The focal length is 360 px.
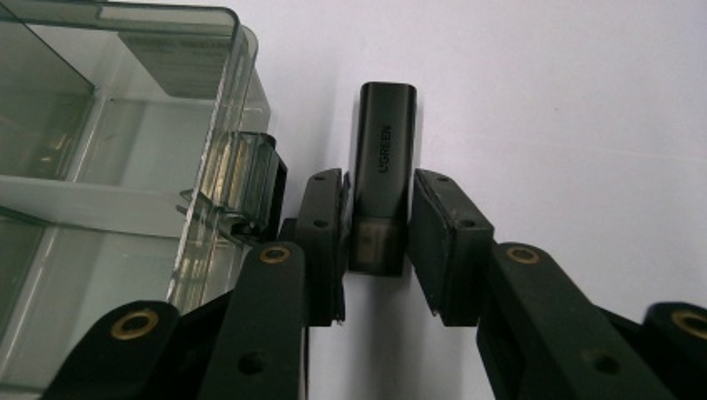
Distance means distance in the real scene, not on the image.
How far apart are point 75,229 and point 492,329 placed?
0.12 metres

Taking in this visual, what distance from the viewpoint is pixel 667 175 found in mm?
116

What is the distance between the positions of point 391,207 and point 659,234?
8.5 cm

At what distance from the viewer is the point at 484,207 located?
0.11 metres

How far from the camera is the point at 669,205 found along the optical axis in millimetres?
113

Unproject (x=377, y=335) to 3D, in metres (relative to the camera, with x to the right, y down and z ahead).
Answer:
(0.007, 0.039, 0.103)

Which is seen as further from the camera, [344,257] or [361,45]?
[361,45]

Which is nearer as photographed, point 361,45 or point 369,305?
point 369,305

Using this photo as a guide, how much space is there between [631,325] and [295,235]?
2.46 inches

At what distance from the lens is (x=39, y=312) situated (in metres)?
0.11

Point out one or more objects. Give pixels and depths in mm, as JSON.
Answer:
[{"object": "small dark adapter", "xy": [382, 175], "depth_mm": 101}]

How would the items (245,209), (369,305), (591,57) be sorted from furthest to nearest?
(591,57), (369,305), (245,209)

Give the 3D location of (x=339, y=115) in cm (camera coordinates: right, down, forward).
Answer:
(-0.5, -2.9, 12.5)

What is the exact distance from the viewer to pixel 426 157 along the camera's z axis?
120mm

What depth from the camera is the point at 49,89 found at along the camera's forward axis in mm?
107

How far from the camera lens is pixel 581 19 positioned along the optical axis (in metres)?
0.14

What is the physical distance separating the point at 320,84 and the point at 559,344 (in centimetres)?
10.8

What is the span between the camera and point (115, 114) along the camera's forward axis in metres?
0.12
